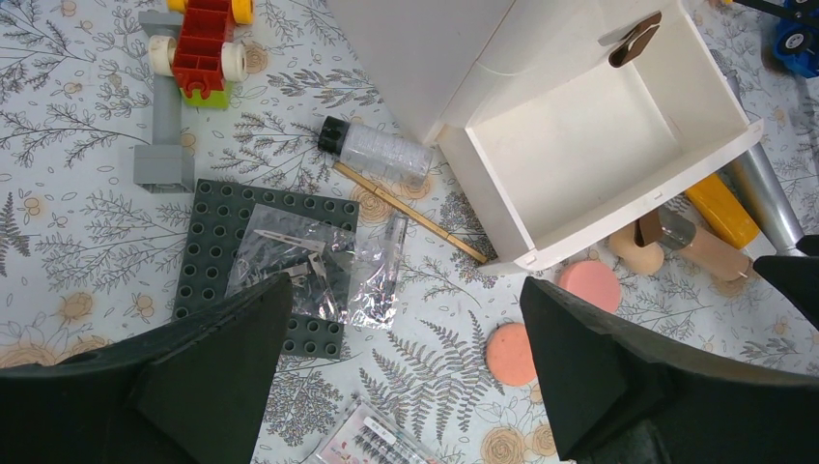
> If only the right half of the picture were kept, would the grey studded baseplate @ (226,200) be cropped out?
Yes.
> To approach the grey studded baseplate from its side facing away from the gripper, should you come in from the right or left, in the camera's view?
Left.
